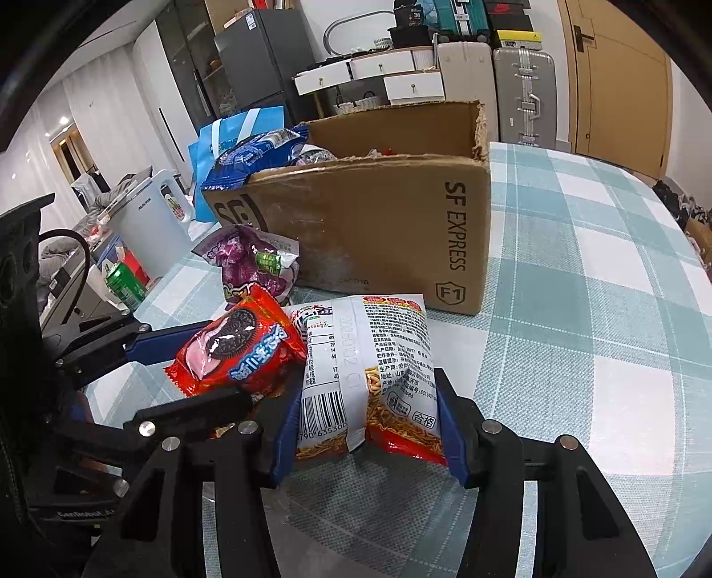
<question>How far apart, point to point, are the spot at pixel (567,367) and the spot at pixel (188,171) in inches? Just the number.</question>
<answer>169.0</answer>
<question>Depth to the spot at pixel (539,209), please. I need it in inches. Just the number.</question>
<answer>9.1</answer>
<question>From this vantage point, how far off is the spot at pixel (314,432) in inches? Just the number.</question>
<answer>3.7</answer>
